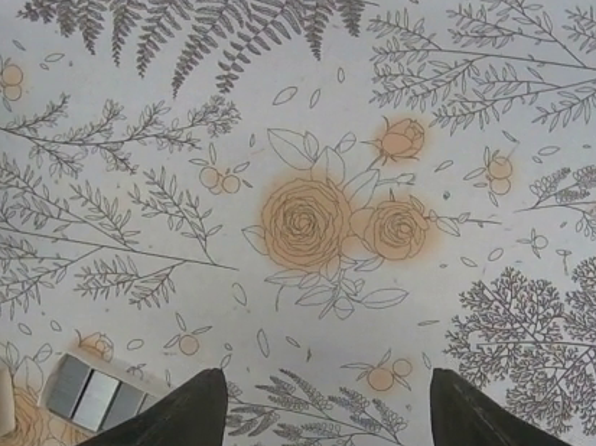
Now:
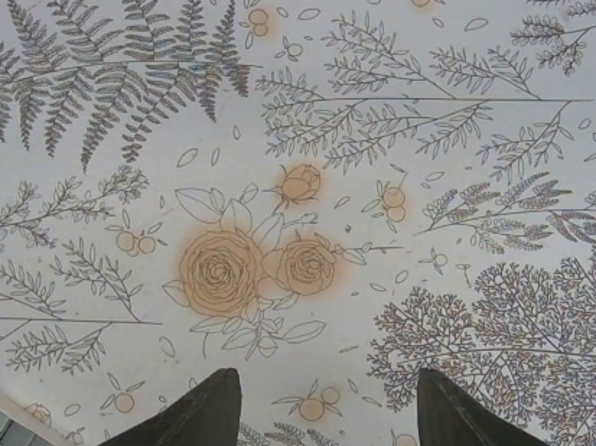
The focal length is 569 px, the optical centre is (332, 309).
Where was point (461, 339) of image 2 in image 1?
[548, 329]
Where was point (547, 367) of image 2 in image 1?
out of view
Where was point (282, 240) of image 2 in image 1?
[374, 198]
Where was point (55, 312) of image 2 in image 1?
[128, 242]
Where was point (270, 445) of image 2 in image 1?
[332, 409]
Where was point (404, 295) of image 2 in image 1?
[495, 274]
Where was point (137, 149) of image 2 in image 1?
[233, 80]
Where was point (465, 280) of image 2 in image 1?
[563, 268]
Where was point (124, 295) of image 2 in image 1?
[201, 234]
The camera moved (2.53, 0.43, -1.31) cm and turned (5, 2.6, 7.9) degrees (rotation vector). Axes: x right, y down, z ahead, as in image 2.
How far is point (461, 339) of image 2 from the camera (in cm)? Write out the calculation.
In image 1: (548, 329)
Lens distortion: small
With the camera's turn undone = (548, 329) rotated by (-5, -2.6, -7.9) degrees = (524, 350)
Parallax in x = 524 - 461 = 63 px
Pixels from centre = 524 - 332 = 192 px
Depth = (focal length * move right - pixels from centre * move ahead) / parallax = (569 * 2.53 - 192 * (-1.31)) / 63 = (1439.57 - (-251.52)) / 63 = 1691.09 / 63 = 26.8 cm
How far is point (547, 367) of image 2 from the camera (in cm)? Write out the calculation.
In image 1: out of view, so can't triangulate
Depth by eye: about 26.4 cm
